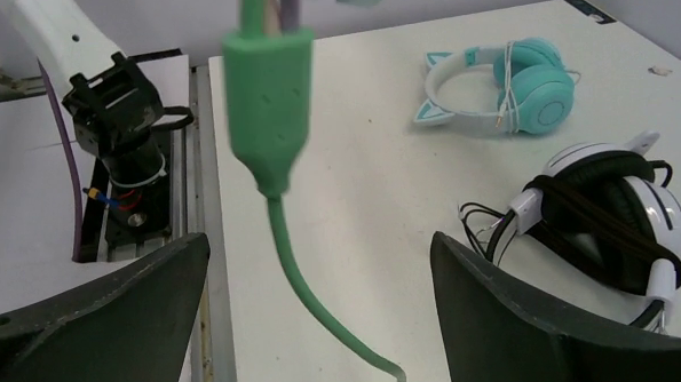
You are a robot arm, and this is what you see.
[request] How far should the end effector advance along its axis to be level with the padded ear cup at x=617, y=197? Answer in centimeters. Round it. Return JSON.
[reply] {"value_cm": 15}
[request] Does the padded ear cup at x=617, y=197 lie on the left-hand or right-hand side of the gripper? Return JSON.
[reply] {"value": "right"}
